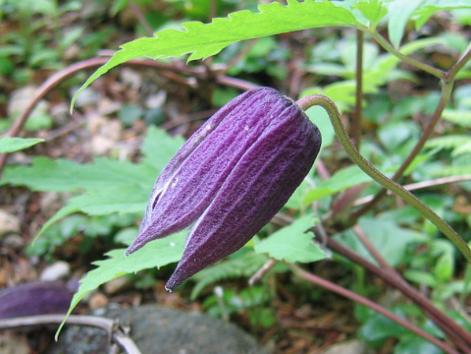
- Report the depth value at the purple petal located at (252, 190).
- Its depth is about 134 millimetres.
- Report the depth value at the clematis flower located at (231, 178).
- Its depth is about 134 millimetres.
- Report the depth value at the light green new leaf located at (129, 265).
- Its depth is about 146 millimetres.
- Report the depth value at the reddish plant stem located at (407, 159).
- Its depth is about 182 millimetres.
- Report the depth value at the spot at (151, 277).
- Its depth is about 233 millimetres.
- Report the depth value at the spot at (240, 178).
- Its depth is about 134 millimetres.
